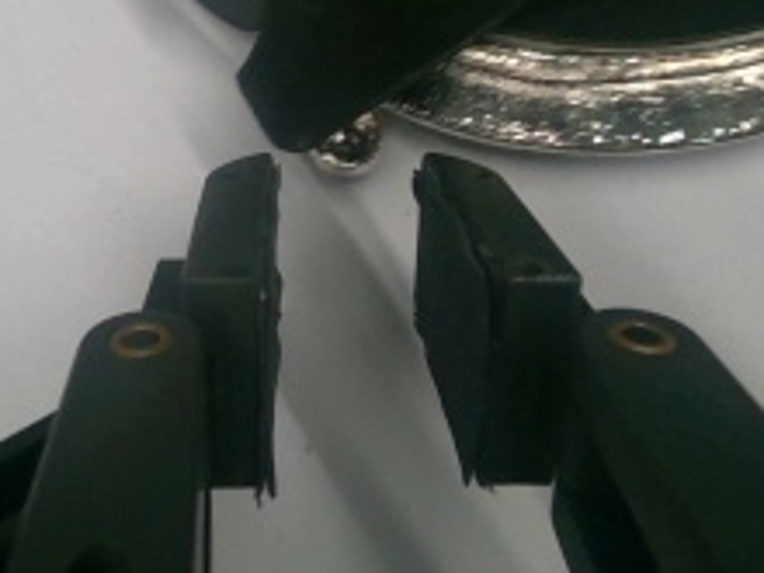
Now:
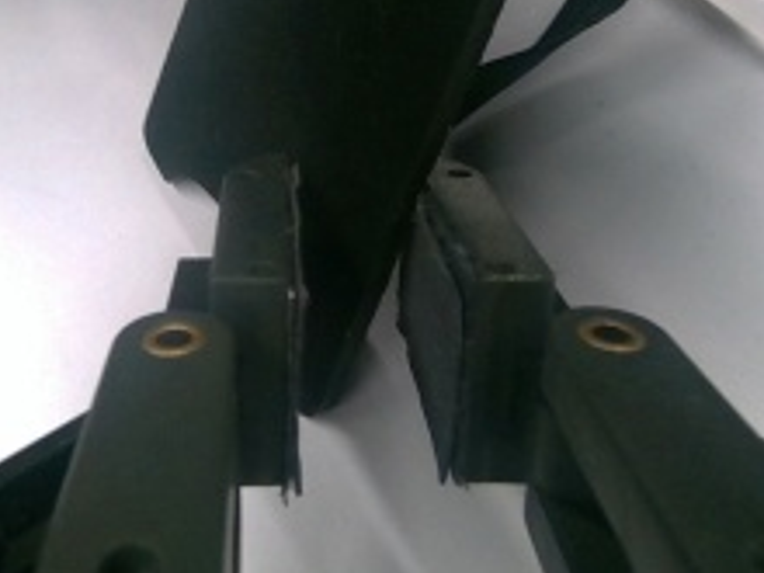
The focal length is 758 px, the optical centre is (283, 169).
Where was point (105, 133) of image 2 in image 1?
out of view
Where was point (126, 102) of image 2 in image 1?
out of view
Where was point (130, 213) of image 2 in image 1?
out of view
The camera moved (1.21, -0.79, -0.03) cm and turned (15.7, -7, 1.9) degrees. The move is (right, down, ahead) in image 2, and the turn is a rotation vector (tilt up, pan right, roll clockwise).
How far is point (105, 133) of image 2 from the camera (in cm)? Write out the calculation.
Same point in image 1: out of view, so can't triangulate
Depth by eye ~ 16.0 cm
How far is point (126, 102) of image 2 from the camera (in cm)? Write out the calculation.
Same point in image 1: out of view, so can't triangulate
Depth by eye ~ 16.4 cm
